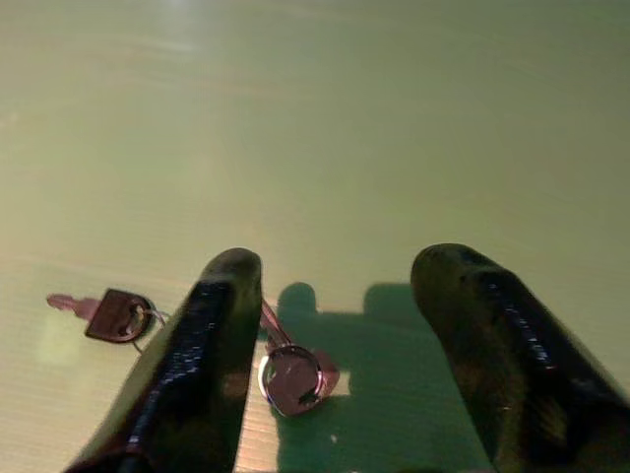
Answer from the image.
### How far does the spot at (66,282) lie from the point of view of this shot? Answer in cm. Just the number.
16.2

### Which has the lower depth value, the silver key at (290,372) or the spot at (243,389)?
spot at (243,389)

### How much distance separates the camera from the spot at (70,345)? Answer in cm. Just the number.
15.1

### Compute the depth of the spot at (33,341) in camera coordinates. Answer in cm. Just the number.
15.1

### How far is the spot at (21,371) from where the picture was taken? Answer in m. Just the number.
0.146

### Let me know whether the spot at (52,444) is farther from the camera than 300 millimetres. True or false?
false

